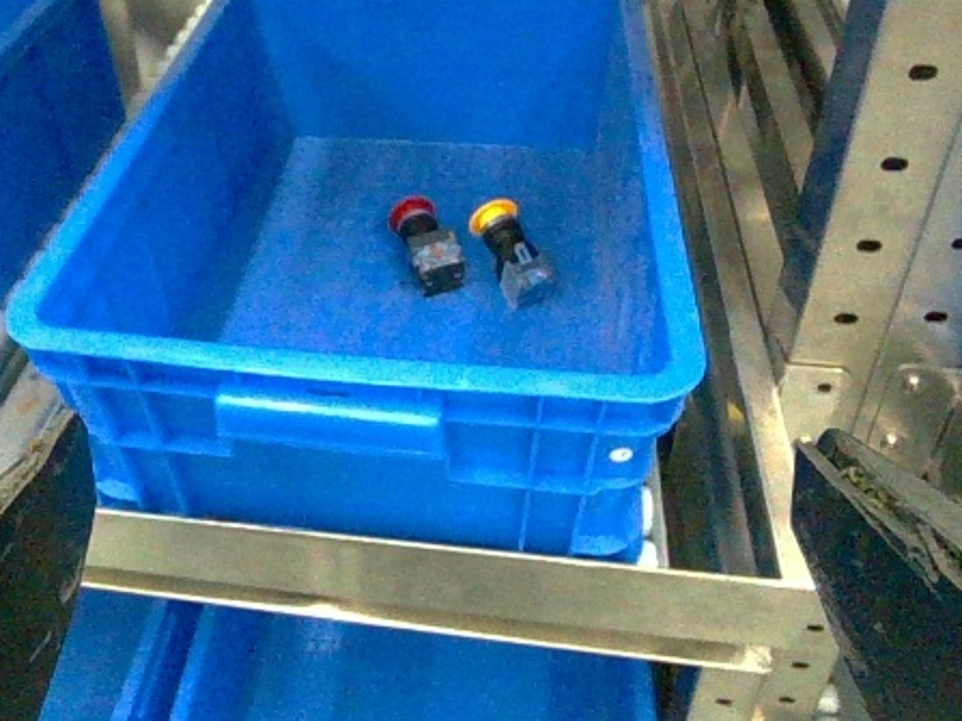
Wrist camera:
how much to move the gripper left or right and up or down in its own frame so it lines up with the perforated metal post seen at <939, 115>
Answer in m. Shift 0.234 m right and 0.056 m down.
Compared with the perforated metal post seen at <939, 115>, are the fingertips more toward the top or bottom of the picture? The fingertips are nearer the bottom of the picture than the perforated metal post seen at <939, 115>.
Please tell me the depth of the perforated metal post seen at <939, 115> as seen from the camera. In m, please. Close to 0.362 m.
